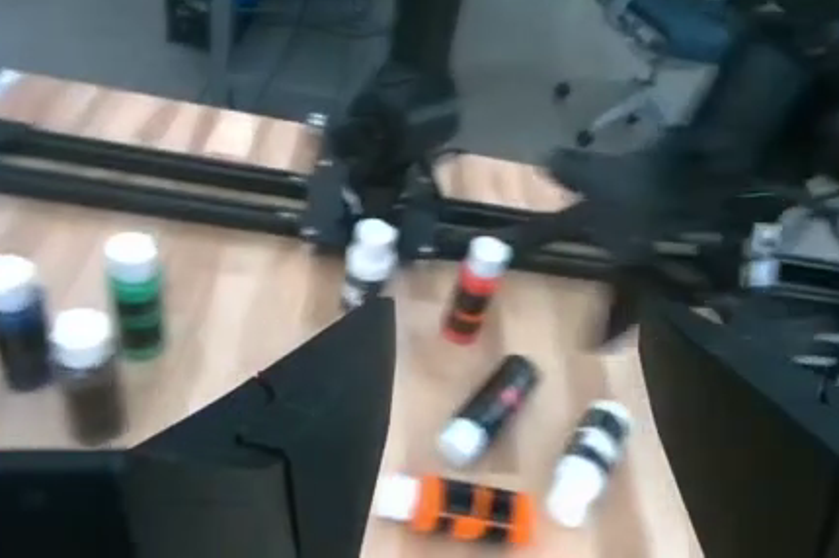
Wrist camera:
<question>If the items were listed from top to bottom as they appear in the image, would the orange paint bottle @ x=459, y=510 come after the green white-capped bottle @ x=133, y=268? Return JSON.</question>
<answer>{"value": "yes"}</answer>
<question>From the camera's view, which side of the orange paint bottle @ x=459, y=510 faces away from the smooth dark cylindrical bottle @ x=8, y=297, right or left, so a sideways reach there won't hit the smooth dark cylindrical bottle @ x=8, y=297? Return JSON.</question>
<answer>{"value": "right"}</answer>
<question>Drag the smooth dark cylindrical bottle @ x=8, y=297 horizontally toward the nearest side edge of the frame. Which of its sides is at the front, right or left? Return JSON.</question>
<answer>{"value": "left"}</answer>
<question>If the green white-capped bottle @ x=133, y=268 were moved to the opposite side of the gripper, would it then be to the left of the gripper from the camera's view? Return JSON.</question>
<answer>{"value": "no"}</answer>
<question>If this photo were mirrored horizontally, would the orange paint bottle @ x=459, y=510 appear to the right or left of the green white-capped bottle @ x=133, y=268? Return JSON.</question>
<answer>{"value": "left"}</answer>
